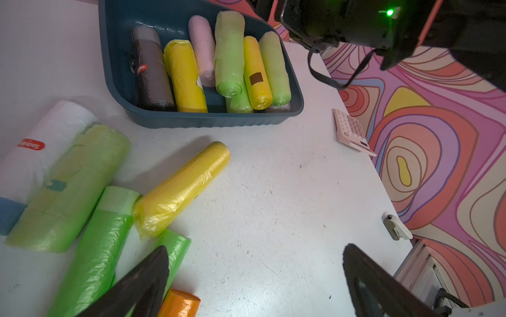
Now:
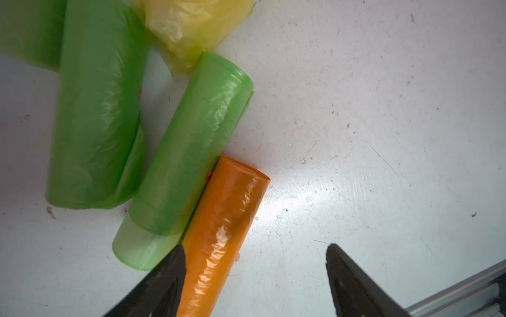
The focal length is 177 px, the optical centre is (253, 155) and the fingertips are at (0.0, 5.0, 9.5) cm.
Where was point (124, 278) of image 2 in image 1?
out of view
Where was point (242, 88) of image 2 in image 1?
[185, 243]
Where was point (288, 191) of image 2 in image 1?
[213, 306]
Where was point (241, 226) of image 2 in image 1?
out of view
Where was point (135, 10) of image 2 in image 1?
[132, 216]
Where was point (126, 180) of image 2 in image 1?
out of view
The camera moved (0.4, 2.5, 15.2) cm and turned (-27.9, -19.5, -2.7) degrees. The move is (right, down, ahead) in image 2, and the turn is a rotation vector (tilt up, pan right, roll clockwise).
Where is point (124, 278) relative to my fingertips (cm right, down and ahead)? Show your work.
Same point in image 1: out of view, so can't triangulate
Depth by eye ≈ 15.8 cm
Right of the camera ≈ -11.6 cm
Down from the camera ≈ 10.2 cm
Offset = (right, down, depth) − fingertips = (-11.6, 10.2, 15.8) − (0.0, 5.0, 9.5) = (-11.6, 5.2, 6.3) cm
Between the fingers? no
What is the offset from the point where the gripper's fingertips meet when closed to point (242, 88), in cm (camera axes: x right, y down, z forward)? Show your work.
Same point in image 1: (185, 243)
Lens distortion: small, but non-square pixels can throw off triangulation
Depth by eye ≈ 11.8 cm
Right of the camera ≈ -0.8 cm
Down from the camera ≈ -4.2 cm
Offset = (right, down, depth) − fingertips = (-0.8, -4.2, 11.8) − (0.0, 5.0, 9.5) = (-0.8, -9.2, 2.3) cm
Between the fingers? no
